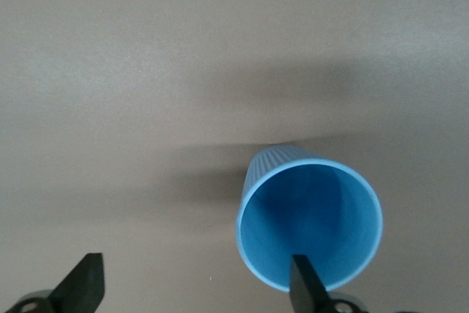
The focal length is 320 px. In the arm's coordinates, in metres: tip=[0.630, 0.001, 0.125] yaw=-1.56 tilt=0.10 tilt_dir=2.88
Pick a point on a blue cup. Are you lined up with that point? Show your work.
Blue cup: at (309, 206)
Spot straight below the gripper: (208, 196)
Gap right in the picture ≈ 0.084 m
Gap up in the picture ≈ -0.003 m
Picture right, in the arm's axes = (cos(yaw), sin(yaw)) = (cos(-1.56), sin(-1.56)) = (0.011, -1.000)
Picture up, in the arm's axes = (-sin(yaw), cos(yaw)) = (1.000, 0.011)
Move = gap right × picture right + gap up × picture up = 0.084 × (0.011, -1.000) + (-0.003) × (1.000, 0.011) = (-0.002, -0.084) m
Goal = tip + move = (0.630, 0.001) + (-0.002, -0.084) = (0.628, -0.083) m
Length of the move = √((-0.002)² + (-0.084)²) = 0.084 m
Lined up (within 0.02 m)? 0.084 ≥ 0.02, so no
